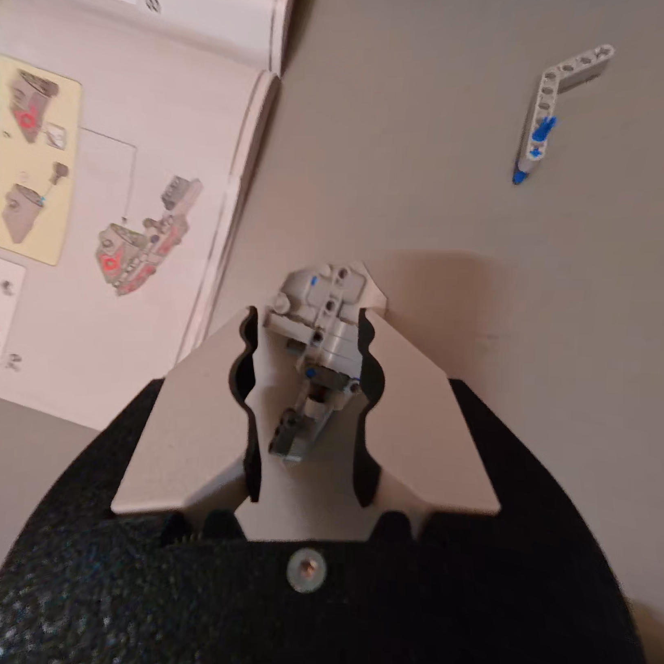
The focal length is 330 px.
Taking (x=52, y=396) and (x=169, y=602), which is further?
(x=52, y=396)

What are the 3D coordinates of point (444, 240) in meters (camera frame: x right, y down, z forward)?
(0.055, -0.044, 0.168)

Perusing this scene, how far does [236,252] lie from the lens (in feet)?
0.54

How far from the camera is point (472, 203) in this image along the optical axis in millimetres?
168

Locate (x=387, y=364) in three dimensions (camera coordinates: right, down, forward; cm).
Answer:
(1.7, 1.0, 10.1)

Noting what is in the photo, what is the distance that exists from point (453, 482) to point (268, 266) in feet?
0.43

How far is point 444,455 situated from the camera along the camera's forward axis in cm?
7.4

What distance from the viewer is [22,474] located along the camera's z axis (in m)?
0.16

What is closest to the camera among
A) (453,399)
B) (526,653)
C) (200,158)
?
(526,653)

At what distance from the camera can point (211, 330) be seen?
165 mm

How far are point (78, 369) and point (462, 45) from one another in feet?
0.81

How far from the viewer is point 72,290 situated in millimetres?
159

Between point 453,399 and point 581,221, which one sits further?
point 581,221

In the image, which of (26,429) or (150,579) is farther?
(26,429)

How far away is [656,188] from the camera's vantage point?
0.17 metres

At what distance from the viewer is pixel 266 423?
0.17m

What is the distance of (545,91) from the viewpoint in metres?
0.16

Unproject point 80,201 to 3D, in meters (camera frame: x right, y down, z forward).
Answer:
(-0.125, -0.064, 0.156)

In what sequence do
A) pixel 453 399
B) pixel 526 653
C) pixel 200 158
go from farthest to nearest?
pixel 200 158
pixel 453 399
pixel 526 653

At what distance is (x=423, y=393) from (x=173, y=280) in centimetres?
13.3

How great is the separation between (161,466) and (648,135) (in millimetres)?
243

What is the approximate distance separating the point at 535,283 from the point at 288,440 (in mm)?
142

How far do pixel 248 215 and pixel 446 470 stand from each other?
14.6cm
